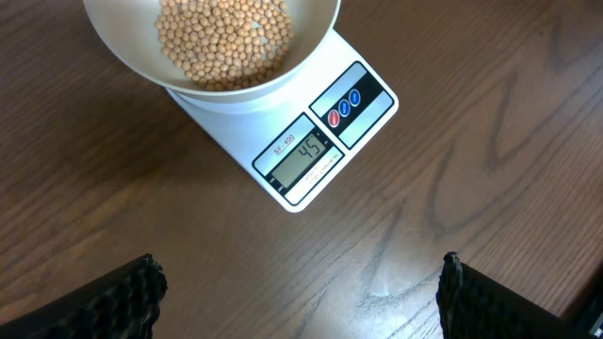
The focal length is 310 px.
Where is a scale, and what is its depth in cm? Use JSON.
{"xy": [294, 142], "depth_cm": 27.4}
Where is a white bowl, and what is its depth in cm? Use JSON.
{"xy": [122, 18], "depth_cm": 21.8}
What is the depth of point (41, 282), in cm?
25.6
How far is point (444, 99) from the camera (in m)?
0.316
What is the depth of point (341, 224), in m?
0.288
